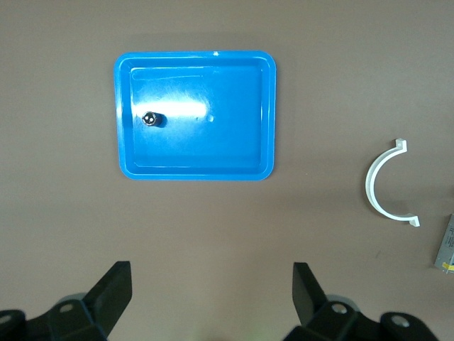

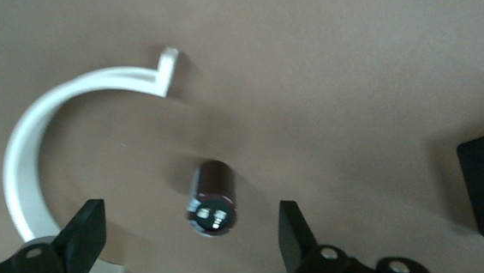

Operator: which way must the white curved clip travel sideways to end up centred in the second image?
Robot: right
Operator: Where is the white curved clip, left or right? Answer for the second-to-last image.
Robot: right
